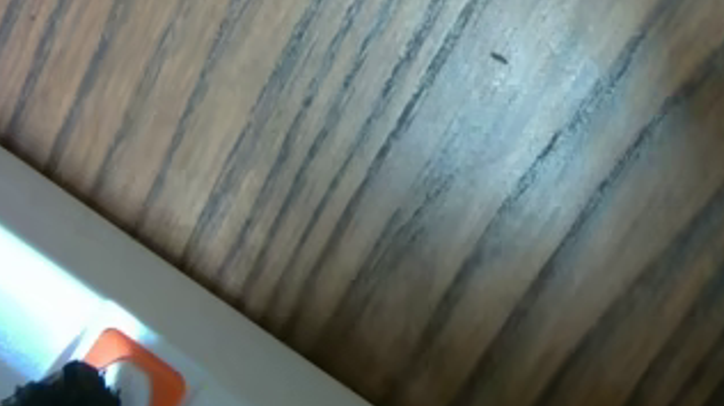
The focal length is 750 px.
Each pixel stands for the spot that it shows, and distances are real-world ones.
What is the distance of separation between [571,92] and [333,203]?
0.041 meters

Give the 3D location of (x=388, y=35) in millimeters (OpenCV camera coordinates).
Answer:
(4, -25, 112)

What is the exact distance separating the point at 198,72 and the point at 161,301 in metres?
0.036

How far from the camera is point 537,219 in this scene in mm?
107

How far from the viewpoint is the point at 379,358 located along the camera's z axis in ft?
0.394

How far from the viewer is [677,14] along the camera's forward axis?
0.309ft

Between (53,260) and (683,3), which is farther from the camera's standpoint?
(53,260)

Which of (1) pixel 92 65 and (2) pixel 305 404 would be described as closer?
(2) pixel 305 404

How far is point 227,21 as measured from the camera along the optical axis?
0.122 m

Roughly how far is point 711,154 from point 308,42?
0.205 ft

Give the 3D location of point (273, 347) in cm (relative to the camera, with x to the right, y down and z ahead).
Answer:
(-1.3, 2.2, 12.2)

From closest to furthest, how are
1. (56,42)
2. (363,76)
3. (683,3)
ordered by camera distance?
1. (683,3)
2. (363,76)
3. (56,42)

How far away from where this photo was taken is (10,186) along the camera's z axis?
0.131 metres

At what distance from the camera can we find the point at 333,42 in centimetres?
11.5

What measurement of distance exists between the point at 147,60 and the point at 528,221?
0.224ft

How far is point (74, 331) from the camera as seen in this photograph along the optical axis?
0.379ft

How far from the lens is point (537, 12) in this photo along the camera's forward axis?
10.2cm
